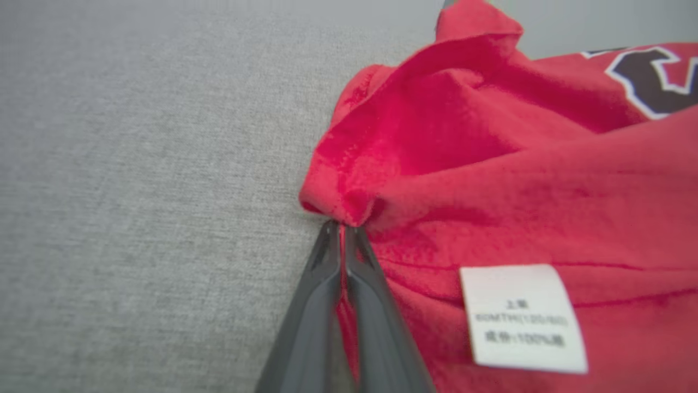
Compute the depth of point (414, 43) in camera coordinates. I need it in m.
0.234
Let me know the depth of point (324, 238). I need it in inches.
3.6
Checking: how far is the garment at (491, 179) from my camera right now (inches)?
3.9
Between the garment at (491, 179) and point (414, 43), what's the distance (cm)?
19.3
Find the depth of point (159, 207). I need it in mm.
99
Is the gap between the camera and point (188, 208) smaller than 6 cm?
No
